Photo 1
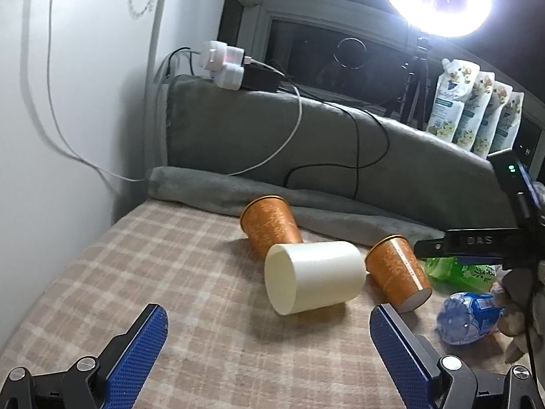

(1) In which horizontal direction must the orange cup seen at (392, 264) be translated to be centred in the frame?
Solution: left
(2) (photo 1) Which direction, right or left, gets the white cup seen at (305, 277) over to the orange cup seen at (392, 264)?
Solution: right
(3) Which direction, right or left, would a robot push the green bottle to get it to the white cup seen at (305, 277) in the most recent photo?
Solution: left
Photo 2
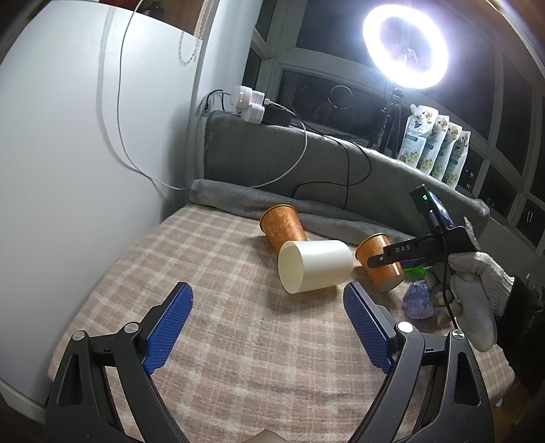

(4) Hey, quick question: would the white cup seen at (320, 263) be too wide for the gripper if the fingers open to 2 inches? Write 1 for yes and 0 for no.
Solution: 1
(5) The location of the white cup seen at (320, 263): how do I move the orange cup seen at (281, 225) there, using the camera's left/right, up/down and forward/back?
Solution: 1.9 inches right, then 2.0 inches down, then 3.0 inches back
